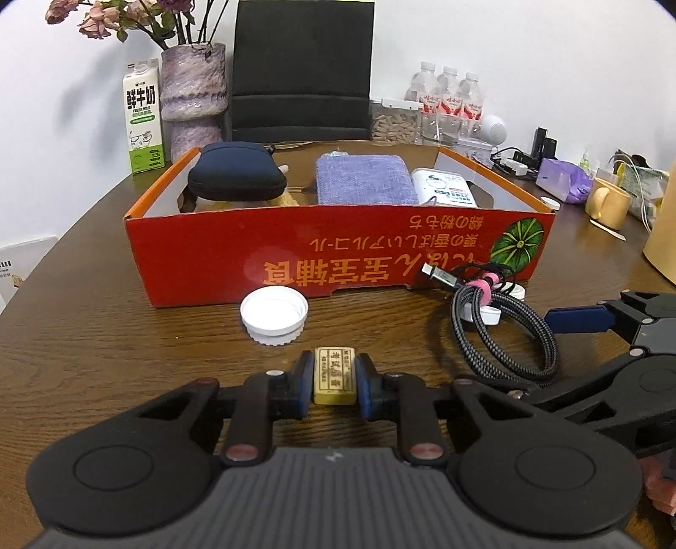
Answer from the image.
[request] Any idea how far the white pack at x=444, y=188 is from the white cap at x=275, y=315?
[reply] about 210 millimetres
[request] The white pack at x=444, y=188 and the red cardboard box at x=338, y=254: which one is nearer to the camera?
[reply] the red cardboard box
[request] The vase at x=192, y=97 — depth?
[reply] about 460 millimetres
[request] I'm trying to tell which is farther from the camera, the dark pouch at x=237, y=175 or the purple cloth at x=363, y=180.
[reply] the purple cloth
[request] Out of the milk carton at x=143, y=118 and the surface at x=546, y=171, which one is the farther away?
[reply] the surface at x=546, y=171
